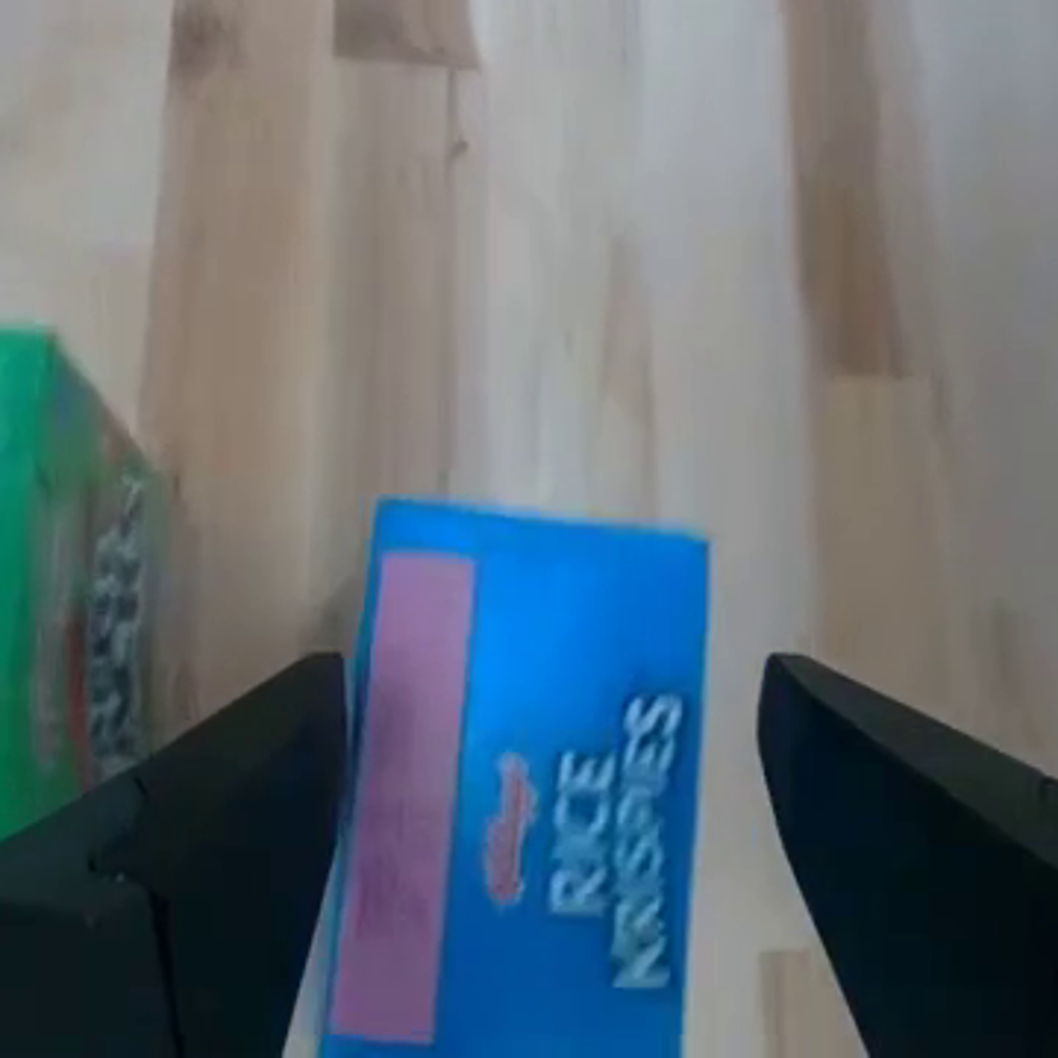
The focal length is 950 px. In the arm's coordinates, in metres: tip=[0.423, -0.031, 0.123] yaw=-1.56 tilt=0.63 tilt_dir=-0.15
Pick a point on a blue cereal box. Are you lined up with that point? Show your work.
Blue cereal box: pixel (533, 627)
Where the gripper would land, going straight down: (554, 698)
Offset right in the image ≈ -0.002 m
Offset up in the image ≈ 0.008 m
Image right, in the arm's axes = (cos(yaw), sin(yaw)) = (cos(-1.56), sin(-1.56)) = (0.011, -1.000)
Image up, in the arm's axes = (-sin(yaw), cos(yaw)) = (1.000, 0.011)
Move = offset right × image right + offset up × image up = -0.002 × (0.011, -1.000) + 0.008 × (1.000, 0.011) = (0.008, 0.002) m
New position = tip + move = (0.423, -0.031) + (0.008, 0.002) = (0.431, -0.029) m
Length of the move = √(0.008² + 0.002²) = 0.008 m
Lined up (within 0.02 m)? 0.008 < 0.02, so yes
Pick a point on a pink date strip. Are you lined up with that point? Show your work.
Pink date strip: pixel (383, 1012)
Where the gripper would land, going straight down: (554, 698)
Offset right in the image ≈ -0.018 m
Offset up in the image ≈ -0.035 m
Image right, in the arm's axes = (cos(yaw), sin(yaw)) = (cos(-1.56), sin(-1.56)) = (0.011, -1.000)
Image up, in the arm's axes = (-sin(yaw), cos(yaw)) = (1.000, 0.011)
Move = offset right × image right + offset up × image up = -0.018 × (0.011, -1.000) + (-0.035) × (1.000, 0.011) = (-0.035, 0.018) m
New position = tip + move = (0.423, -0.031) + (-0.035, 0.018) = (0.388, -0.013) m
Length of the move = √((-0.035)² + 0.018²) = 0.039 m
Lined up (within 0.02 m)? 0.039 ≥ 0.02, so no
